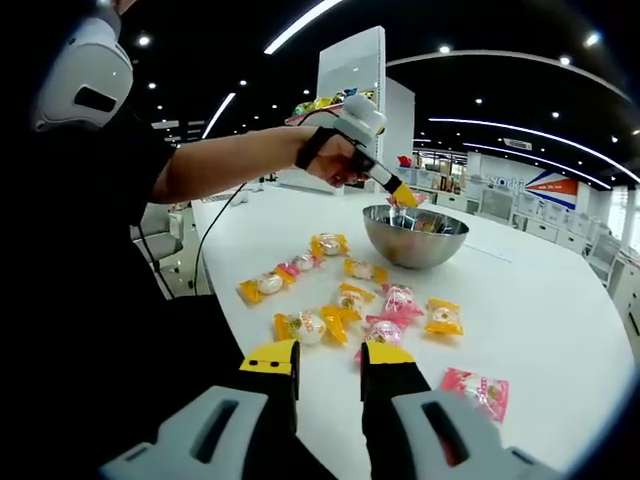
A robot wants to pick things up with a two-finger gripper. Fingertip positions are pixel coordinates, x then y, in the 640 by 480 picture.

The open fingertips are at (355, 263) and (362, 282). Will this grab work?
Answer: Yes

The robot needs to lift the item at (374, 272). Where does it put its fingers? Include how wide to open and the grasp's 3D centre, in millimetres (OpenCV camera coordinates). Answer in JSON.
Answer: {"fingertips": [[361, 285], [370, 261]], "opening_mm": 87, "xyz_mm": [60, 50, 335]}

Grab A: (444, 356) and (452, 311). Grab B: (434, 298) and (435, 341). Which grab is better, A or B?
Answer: B

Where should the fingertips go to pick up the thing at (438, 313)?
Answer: [[426, 299], [452, 344]]

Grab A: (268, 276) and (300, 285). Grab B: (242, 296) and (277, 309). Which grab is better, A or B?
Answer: A

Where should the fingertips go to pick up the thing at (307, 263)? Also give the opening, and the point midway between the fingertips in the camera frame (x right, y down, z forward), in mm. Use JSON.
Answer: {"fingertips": [[268, 269], [304, 287]], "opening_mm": 78, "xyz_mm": [-66, 55, 306]}

